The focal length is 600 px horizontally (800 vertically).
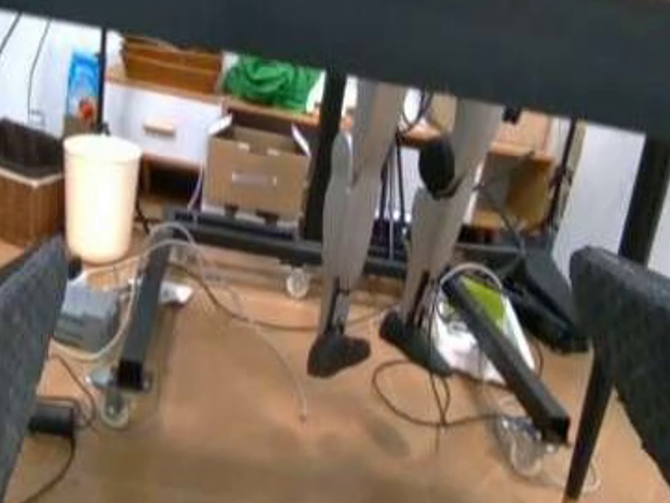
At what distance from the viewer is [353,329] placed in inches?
77.00

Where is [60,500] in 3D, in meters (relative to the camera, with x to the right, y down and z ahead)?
(-0.517, 0.352, 1.076)

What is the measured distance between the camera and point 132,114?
226.8 centimetres

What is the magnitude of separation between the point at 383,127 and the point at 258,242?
35.49 inches

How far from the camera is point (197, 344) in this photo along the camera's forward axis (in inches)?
64.82

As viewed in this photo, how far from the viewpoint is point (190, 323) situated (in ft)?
5.662

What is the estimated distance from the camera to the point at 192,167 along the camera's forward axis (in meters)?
2.358

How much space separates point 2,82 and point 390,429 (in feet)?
6.681

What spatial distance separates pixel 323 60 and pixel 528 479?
142.8 cm

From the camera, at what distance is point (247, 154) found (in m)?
2.149

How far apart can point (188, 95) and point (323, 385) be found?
111.1 cm

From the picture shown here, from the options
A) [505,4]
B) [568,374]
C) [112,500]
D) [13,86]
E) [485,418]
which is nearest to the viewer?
[505,4]

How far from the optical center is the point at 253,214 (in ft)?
7.222

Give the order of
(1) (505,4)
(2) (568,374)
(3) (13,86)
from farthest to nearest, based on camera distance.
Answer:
(3) (13,86), (2) (568,374), (1) (505,4)

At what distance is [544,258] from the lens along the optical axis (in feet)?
7.200

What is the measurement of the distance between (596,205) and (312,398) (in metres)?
1.336

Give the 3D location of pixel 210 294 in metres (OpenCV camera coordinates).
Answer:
(-0.398, 0.101, 1.892)

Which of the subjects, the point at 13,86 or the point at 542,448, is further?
the point at 13,86

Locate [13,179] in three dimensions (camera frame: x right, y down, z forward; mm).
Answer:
(-1025, -174, 1807)

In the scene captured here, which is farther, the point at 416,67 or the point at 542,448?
the point at 542,448

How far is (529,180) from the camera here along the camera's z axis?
2701 millimetres

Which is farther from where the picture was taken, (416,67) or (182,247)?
(182,247)

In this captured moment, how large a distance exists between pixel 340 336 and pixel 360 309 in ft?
2.734
